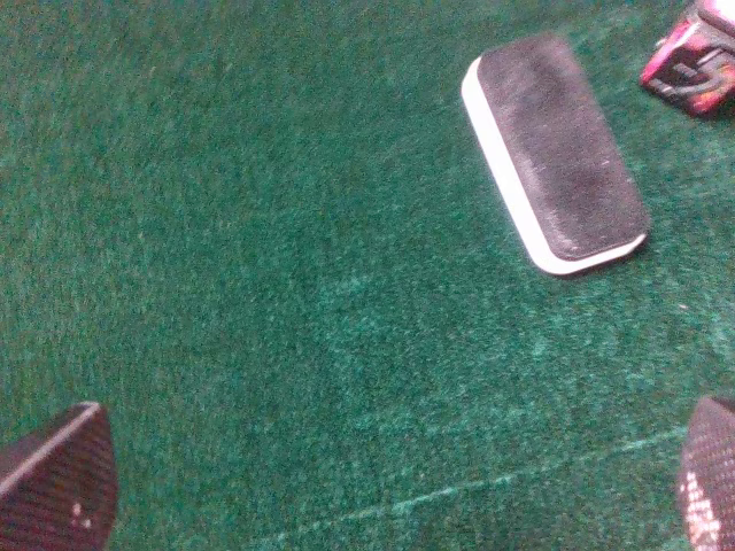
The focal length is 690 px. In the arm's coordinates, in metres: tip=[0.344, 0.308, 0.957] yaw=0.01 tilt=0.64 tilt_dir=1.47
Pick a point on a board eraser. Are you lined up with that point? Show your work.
Board eraser: at (556, 148)
Going straight down, the gripper lands at: (342, 445)
Offset right in the picture ~ 0.111 m
Offset up in the picture ~ 0.150 m
Picture right, in the arm's axes = (cos(yaw), sin(yaw)) = (cos(0.01), sin(0.01)) = (1.000, 0.010)
Picture up, in the arm's axes = (-sin(yaw), cos(yaw)) = (-0.010, 1.000)
Move = offset right * picture right + offset up * picture up = 0.111 * (1.000, 0.010) + 0.150 * (-0.010, 1.000) = (0.110, 0.151) m
Goal = tip + move = (0.344, 0.308) + (0.110, 0.151) = (0.454, 0.459) m
Distance to move = sqrt(0.110**2 + 0.151**2) = 0.187 m
Lined up (within 0.02 m)? 0.187 >= 0.02, so no
